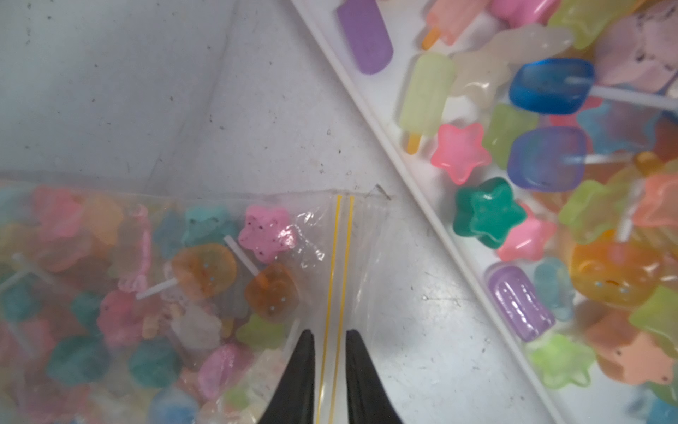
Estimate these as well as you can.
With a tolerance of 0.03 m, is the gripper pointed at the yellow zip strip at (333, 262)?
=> yes
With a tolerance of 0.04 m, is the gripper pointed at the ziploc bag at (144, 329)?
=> no
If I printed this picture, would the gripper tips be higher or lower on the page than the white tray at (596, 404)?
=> higher
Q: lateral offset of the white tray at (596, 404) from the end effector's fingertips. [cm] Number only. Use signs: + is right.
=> +10.8
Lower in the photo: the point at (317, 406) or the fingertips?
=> the point at (317, 406)
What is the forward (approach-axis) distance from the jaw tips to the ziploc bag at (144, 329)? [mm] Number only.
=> 8
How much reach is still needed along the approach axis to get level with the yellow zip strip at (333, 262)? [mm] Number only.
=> 24
